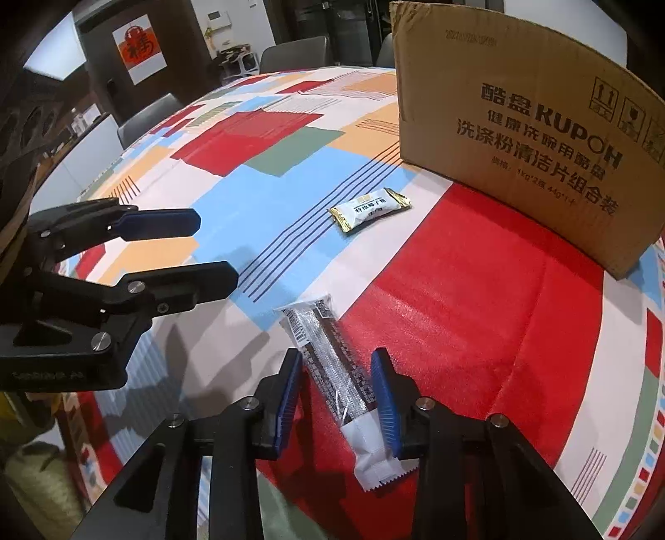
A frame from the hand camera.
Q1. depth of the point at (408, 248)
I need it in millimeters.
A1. 161

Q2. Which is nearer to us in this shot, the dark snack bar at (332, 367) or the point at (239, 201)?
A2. dark snack bar at (332, 367)

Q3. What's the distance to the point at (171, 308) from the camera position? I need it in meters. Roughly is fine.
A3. 0.09

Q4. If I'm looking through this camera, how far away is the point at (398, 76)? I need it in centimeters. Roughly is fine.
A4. 14

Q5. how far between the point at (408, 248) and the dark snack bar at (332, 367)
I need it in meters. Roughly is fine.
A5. 0.09

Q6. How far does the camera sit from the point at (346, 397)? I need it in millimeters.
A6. 106

